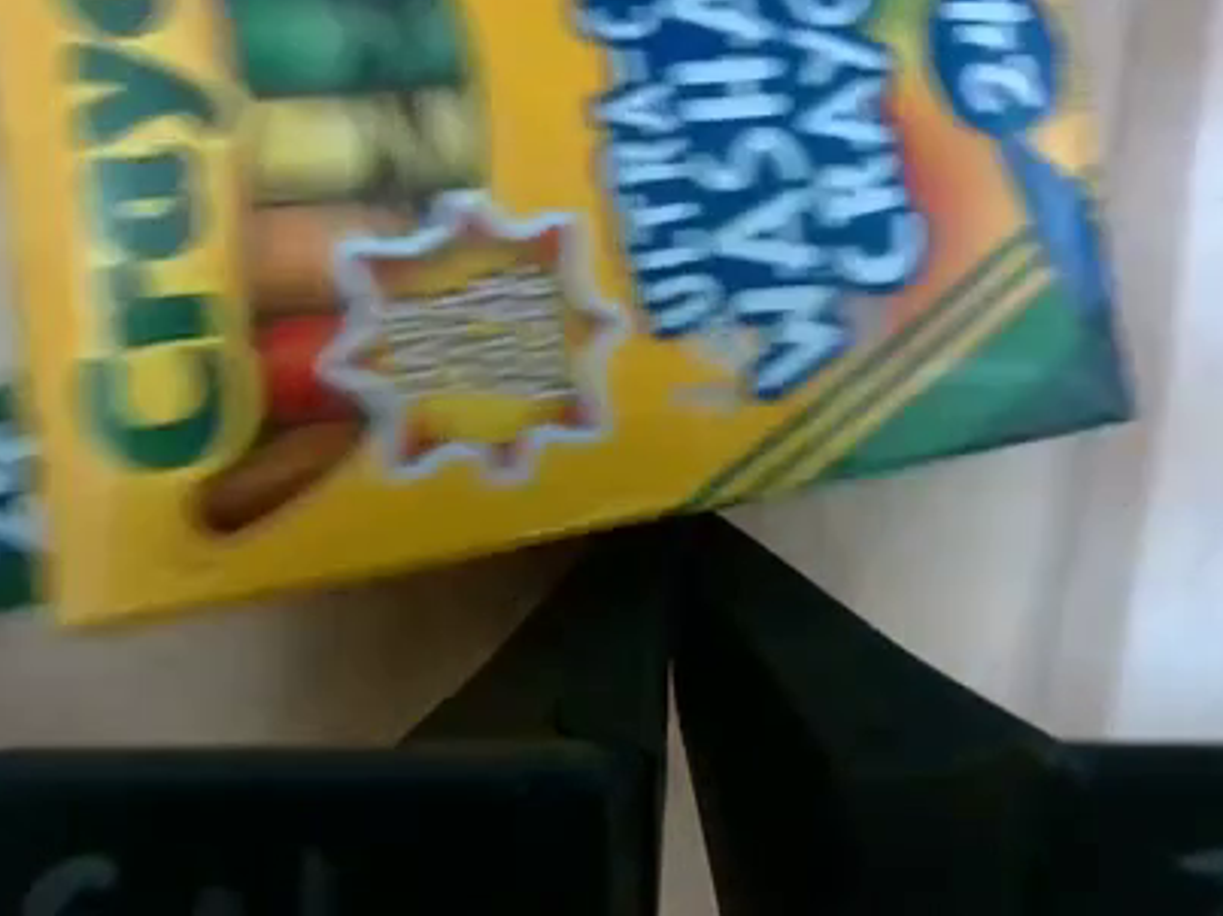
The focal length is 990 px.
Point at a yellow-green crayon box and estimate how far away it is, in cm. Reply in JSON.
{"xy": [547, 147], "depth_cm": 8.2}
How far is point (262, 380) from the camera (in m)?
0.077
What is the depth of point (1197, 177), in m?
0.139
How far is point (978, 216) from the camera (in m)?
0.091
